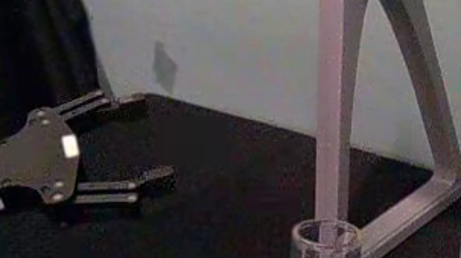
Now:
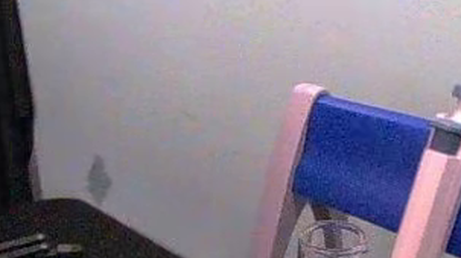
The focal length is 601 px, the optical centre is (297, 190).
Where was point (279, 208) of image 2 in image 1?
[341, 2]
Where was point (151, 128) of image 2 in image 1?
out of view
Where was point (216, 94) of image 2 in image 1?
out of view
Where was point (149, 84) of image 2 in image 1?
out of view
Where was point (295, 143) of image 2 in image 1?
out of view
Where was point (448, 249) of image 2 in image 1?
out of view
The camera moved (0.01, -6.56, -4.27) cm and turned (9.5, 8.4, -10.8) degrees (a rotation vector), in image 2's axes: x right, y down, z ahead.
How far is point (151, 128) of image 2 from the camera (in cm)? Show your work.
Match in image 1: out of view, so can't triangulate
Estimated depth ≈ 74.5 cm
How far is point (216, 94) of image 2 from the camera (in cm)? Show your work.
Match in image 1: out of view, so can't triangulate
Estimated depth ≈ 64.1 cm
